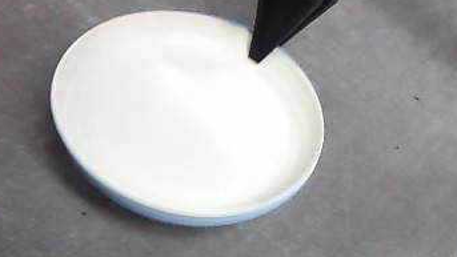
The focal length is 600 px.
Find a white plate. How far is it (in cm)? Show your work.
Pixel: (180, 119)
Edges: (52, 118), (323, 118)
Size in the image = 323 - 52 = 271 px
Actual size ≈ 22.1 cm
Distance from the camera = focal length · actual size / size in the image = 600 · 22.1 / 271 = 48.9 cm
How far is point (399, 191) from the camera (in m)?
0.55
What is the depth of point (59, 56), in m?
0.55
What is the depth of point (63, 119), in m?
0.46
